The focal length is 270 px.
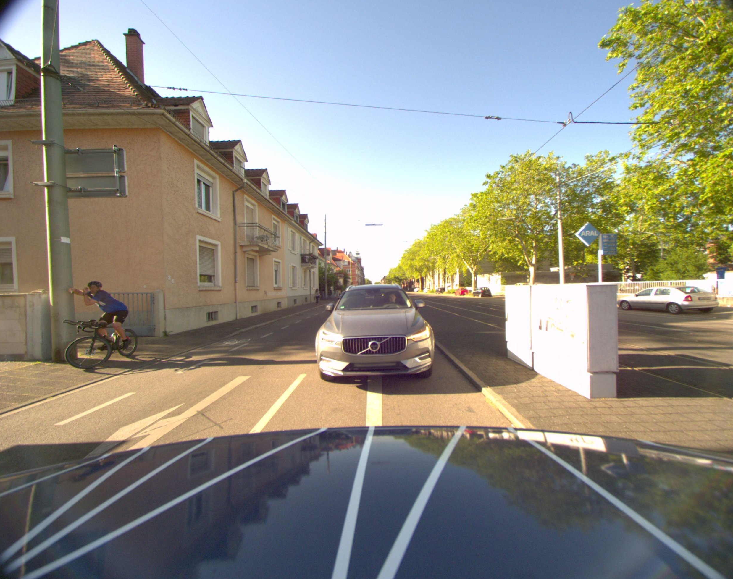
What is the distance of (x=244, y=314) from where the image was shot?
49.1ft

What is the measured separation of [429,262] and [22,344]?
231 feet

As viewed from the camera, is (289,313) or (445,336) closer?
(445,336)

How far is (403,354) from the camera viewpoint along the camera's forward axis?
3.72m

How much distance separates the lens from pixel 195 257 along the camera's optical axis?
11122 millimetres

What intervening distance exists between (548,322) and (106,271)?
12841mm

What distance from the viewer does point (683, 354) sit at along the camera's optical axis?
5488 mm

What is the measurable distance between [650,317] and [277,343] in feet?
55.3

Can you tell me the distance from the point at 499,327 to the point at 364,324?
716 cm

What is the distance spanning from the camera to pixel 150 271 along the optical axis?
941cm

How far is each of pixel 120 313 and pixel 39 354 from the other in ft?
5.20

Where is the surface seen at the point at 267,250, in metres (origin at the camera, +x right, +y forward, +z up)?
(-5.83, 16.04, 2.32)

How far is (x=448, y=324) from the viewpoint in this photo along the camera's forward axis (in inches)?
428

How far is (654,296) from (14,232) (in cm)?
2830

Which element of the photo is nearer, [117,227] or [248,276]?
[117,227]

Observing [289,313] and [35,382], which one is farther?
[289,313]

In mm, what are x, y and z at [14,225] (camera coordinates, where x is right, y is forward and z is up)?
(-12024, 9483, 2176)

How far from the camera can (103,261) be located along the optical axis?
9438 mm

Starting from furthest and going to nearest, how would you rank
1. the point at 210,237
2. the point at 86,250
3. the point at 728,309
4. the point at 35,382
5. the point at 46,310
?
the point at 728,309, the point at 210,237, the point at 86,250, the point at 46,310, the point at 35,382

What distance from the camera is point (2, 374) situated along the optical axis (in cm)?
557

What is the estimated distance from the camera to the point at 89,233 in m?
9.42

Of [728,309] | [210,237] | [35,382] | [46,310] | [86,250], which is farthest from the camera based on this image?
[728,309]

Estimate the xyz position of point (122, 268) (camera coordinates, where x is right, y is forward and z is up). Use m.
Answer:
(-8.37, 9.42, 0.72)
